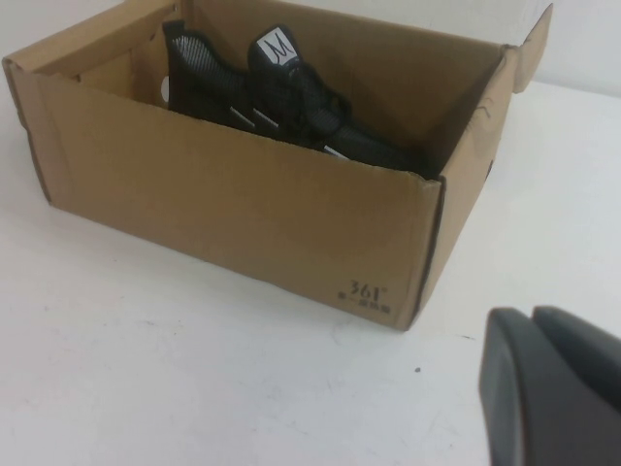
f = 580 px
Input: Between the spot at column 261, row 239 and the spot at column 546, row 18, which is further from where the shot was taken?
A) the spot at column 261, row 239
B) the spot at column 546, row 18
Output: B)
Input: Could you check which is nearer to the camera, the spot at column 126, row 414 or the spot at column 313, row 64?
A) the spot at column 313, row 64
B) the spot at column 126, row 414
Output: B)
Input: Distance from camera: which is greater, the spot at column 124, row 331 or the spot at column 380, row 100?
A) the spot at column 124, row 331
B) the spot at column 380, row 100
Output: B)
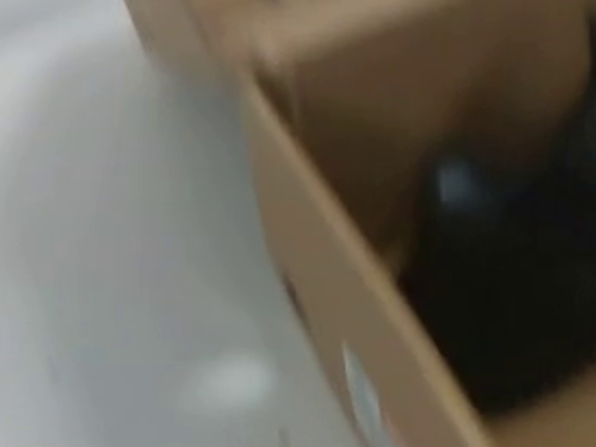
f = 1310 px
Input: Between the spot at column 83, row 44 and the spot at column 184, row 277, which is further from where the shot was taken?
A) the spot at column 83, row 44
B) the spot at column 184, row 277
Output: A)
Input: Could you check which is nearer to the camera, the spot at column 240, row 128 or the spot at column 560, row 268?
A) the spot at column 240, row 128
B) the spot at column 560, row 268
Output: B)
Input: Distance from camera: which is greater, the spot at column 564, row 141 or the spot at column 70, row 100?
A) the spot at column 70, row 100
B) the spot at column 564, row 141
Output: A)
